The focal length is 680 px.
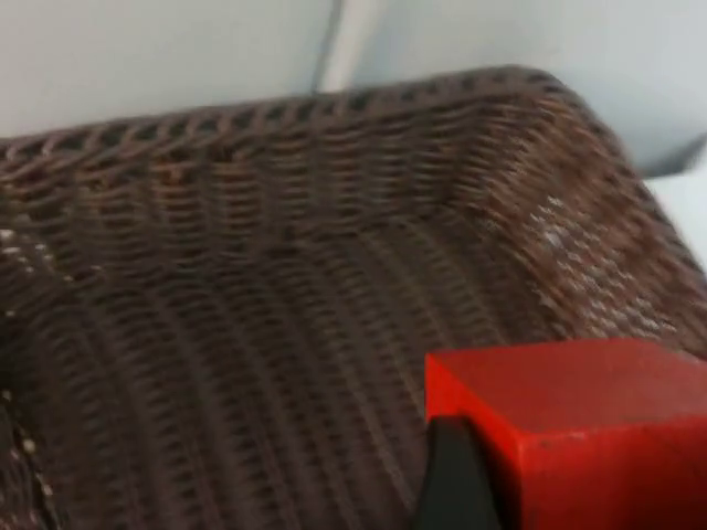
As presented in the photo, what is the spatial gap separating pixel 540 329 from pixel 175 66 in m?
0.187

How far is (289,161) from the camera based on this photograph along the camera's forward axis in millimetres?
259

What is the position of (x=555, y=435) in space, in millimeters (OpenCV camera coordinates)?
(29, 23, 99)

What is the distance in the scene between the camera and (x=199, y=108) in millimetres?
244

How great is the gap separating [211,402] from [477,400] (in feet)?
0.515

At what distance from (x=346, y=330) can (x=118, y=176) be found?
0.349 feet

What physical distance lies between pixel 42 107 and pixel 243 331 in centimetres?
10.6

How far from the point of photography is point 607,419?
104 millimetres

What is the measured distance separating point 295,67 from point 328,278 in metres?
0.087

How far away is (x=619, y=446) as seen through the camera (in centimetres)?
10.0

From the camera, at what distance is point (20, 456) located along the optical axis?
0.739 feet

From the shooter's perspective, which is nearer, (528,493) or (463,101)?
(528,493)

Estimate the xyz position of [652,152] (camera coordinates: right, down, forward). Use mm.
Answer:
(183, -78, 423)

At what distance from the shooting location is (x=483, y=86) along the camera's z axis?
286mm

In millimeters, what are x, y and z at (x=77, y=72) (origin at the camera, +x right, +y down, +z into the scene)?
(-89, -65, 217)

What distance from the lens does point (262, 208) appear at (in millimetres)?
270

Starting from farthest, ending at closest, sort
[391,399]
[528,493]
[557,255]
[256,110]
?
[557,255], [391,399], [256,110], [528,493]

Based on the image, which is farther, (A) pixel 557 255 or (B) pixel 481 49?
(A) pixel 557 255

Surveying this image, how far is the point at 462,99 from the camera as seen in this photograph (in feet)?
0.920

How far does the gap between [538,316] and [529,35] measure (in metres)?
0.121

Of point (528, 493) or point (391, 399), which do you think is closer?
point (528, 493)

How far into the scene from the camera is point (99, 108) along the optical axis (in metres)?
0.233

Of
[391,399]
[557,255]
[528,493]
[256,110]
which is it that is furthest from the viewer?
[557,255]
